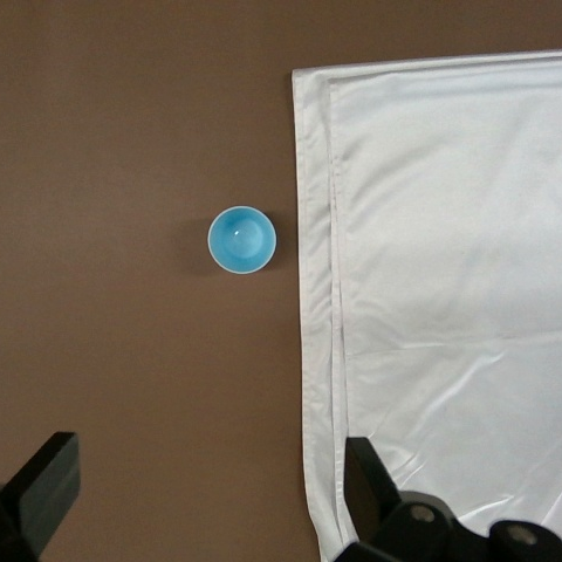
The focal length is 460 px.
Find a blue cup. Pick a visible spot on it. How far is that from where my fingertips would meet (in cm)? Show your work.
Where the fingertips would meet: pixel (212, 457), depth ≈ 16.4 cm
Blue cup: pixel (241, 239), depth ≈ 58.3 cm
Forward = object depth − fingertip depth = 58.3 − 16.4 = 41.9 cm
Right of the fingertips ≈ 1.1 cm
Down from the fingertips ≈ -12.2 cm
Straight-line distance = √(forward² + right² + down²) = √(41.9² + 1.1² + (-12.2)²) = 43.7 cm
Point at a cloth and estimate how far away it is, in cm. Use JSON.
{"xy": [454, 176], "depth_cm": 57.7}
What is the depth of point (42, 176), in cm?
59.2
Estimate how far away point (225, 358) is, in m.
0.615
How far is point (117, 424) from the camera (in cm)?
63.0
